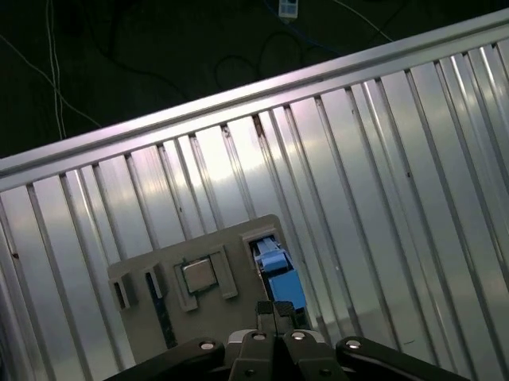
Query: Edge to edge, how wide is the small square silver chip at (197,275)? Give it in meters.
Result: 0.033 m
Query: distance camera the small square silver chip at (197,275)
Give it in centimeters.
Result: 35.6 cm
